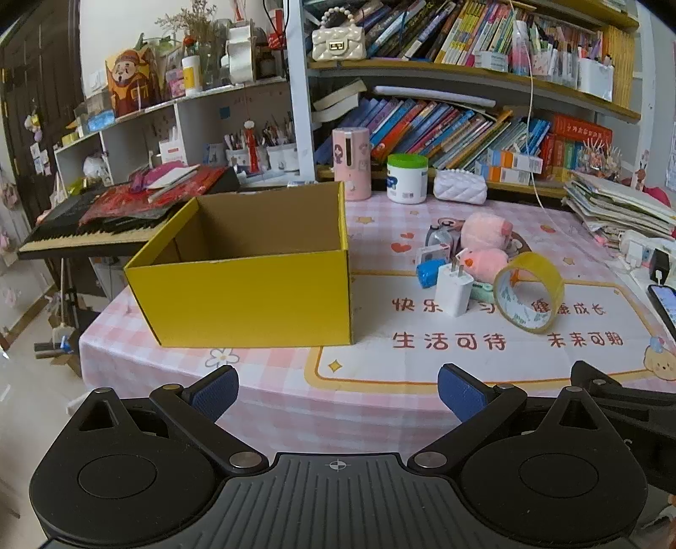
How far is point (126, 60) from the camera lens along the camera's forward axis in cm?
60.4

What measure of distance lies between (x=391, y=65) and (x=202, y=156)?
0.655 meters

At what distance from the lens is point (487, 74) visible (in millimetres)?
539

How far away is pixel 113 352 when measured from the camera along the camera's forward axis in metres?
0.342

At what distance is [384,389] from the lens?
0.293m

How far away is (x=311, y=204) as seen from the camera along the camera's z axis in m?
0.457

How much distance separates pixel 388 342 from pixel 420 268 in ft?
0.428

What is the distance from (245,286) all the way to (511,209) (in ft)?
2.107

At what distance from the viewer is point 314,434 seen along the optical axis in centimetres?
32.3

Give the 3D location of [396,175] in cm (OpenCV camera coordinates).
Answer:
(12.1, -24.9, 63.7)

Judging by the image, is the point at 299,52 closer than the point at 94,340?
No

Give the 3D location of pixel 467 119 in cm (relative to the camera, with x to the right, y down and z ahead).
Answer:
(32.8, -44.0, 67.4)

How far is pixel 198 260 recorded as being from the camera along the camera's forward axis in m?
0.457

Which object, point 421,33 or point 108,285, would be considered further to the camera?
point 108,285

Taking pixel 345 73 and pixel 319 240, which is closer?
pixel 319 240

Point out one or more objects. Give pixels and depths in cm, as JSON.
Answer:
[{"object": "pink plush toy", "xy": [486, 232], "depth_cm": 42.4}, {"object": "small white box", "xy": [431, 254], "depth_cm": 44.3}, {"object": "tabletop", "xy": [262, 406], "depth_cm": 31.3}, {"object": "yellow cardboard box", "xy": [249, 296], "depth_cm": 29.6}, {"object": "bookshelf", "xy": [465, 72], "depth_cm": 56.2}, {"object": "white charger plug", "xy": [454, 289], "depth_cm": 35.0}]

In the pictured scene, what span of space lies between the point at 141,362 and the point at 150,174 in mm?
732

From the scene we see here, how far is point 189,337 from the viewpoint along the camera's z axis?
0.333 meters
